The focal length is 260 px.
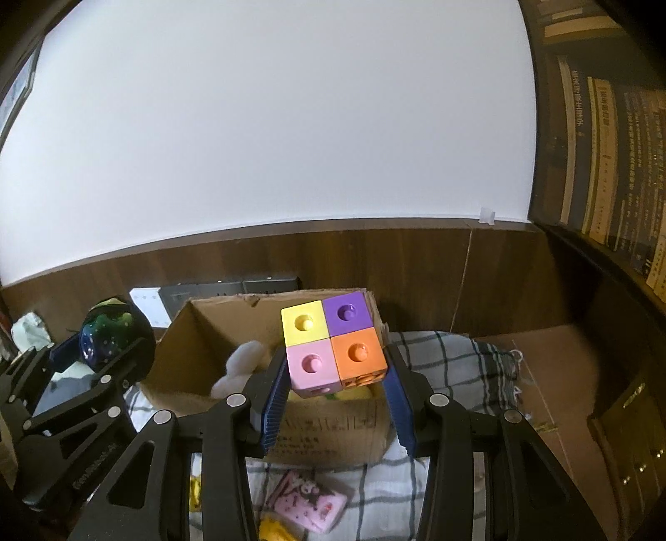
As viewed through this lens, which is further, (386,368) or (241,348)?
(241,348)

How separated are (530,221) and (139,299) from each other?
71.2 cm

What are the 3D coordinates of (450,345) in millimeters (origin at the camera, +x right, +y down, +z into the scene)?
(180, 93, 372)

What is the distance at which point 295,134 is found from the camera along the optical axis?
11.52 inches

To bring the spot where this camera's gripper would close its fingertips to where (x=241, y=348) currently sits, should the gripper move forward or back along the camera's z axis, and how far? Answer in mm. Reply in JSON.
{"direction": "forward", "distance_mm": 137}

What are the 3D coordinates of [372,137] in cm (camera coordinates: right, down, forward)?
(4.7, -19.4, 29.2)

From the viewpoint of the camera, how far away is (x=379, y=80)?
24.8 cm

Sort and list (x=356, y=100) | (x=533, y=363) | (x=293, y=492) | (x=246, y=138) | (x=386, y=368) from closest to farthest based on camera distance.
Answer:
(x=386, y=368) → (x=293, y=492) → (x=356, y=100) → (x=246, y=138) → (x=533, y=363)

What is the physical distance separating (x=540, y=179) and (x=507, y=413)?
0.405 metres

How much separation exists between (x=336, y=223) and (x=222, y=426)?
30.3 centimetres

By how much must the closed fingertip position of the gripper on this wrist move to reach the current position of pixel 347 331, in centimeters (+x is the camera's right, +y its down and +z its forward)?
(0.4, -1.7, -2.1)

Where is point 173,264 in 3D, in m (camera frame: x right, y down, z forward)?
(-0.262, -0.035, 0.354)

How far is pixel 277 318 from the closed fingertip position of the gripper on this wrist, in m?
0.191

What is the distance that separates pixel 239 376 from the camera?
0.232 m

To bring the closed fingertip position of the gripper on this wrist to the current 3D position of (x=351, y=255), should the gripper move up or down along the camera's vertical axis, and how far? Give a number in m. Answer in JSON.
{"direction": "up", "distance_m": 0.077}

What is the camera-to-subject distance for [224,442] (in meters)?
0.056

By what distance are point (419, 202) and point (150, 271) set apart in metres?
0.451

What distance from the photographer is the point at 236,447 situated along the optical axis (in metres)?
0.057

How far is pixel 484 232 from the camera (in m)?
0.310

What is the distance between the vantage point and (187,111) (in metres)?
0.264

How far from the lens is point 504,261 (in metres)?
0.331

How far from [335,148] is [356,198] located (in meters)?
0.075

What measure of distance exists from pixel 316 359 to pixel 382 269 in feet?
0.849

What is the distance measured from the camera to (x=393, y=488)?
0.693 ft

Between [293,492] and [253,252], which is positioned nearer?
[293,492]

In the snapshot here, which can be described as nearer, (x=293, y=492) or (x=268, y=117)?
(x=293, y=492)

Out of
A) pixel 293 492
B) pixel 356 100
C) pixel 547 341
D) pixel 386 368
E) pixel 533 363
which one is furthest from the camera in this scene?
pixel 547 341
